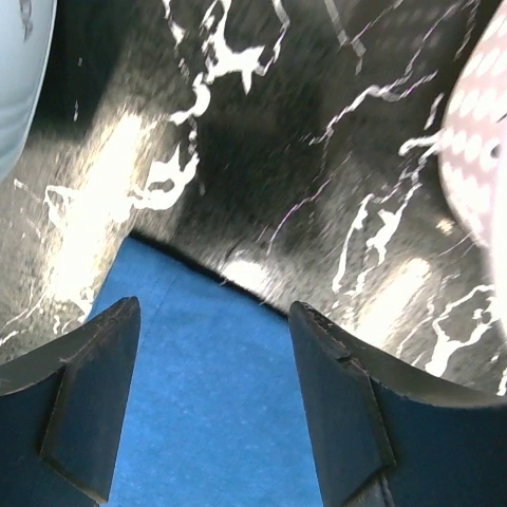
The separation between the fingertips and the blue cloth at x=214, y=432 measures 3.8 in.
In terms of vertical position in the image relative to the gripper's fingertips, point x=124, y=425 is further down.
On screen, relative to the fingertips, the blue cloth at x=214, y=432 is lower.
